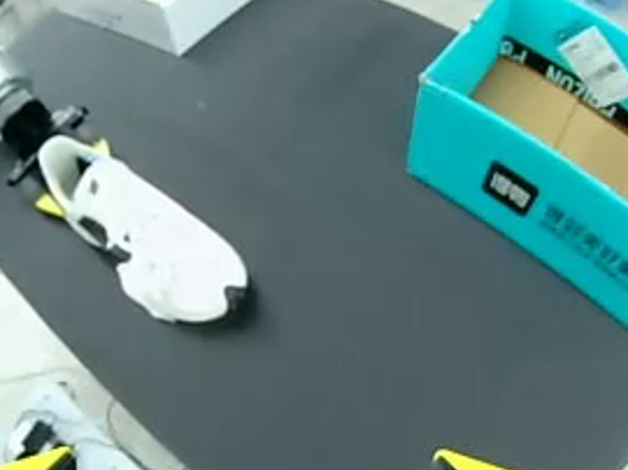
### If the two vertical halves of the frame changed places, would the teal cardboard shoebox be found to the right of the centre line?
no

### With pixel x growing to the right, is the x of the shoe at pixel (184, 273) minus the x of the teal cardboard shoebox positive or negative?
negative

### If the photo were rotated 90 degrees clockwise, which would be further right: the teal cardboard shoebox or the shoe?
the teal cardboard shoebox

